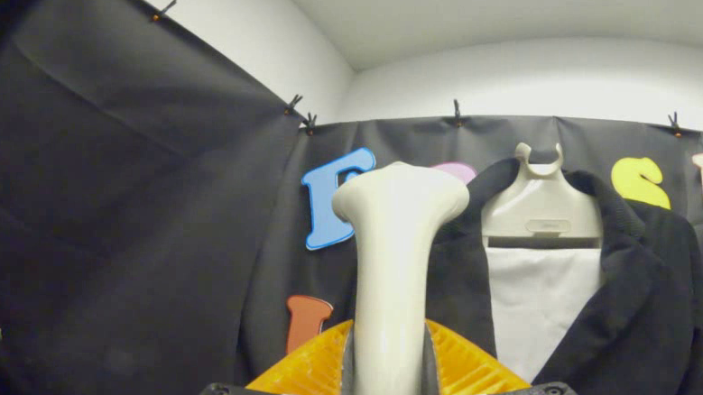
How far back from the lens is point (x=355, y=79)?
2100 millimeters.
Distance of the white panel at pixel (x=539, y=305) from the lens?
197 millimeters.
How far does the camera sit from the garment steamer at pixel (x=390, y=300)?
120 millimeters.
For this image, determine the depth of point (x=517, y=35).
1396 millimeters.
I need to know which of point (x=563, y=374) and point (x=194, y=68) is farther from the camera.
Point (x=194, y=68).
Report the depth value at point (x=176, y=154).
702 millimeters.
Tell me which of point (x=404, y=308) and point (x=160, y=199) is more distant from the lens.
Point (x=160, y=199).
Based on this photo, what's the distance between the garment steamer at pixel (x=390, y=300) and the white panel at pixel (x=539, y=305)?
172 millimeters.
